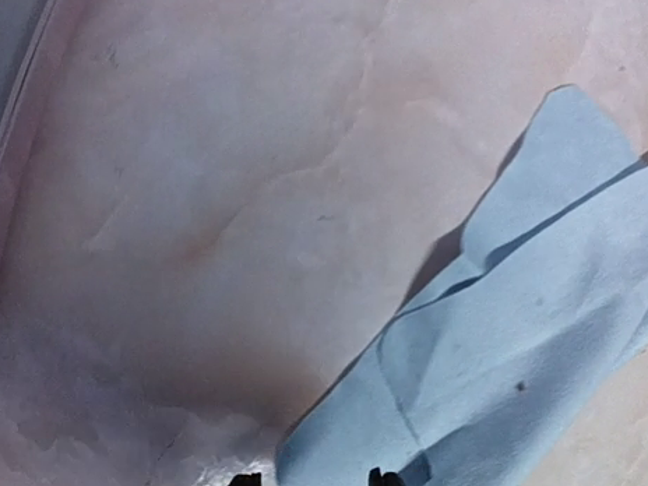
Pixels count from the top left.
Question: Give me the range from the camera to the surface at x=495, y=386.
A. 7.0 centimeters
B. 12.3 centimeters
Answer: B

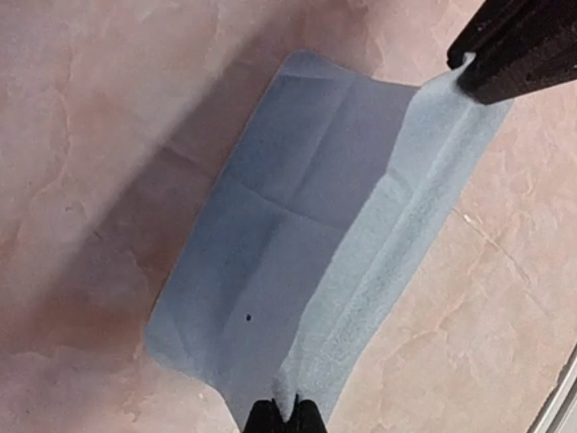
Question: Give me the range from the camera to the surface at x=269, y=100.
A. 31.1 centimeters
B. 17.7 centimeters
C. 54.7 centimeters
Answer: B

